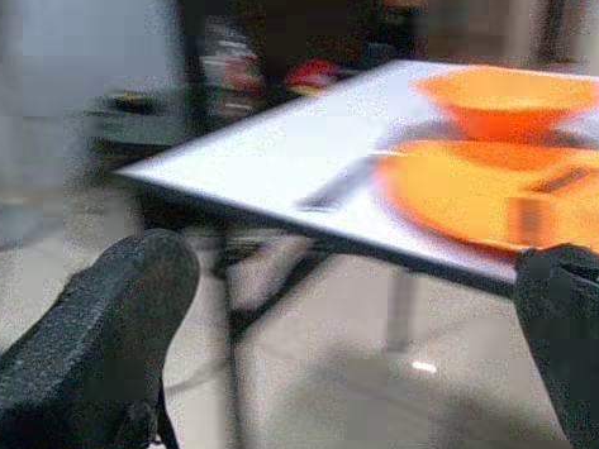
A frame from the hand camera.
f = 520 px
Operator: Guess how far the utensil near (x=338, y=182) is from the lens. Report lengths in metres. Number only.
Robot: 0.485
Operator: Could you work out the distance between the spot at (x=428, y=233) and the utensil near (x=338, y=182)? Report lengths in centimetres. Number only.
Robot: 11.9
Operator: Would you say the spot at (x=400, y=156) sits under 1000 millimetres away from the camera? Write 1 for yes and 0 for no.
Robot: 1
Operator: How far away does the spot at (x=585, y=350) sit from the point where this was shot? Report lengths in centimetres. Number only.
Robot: 7.5
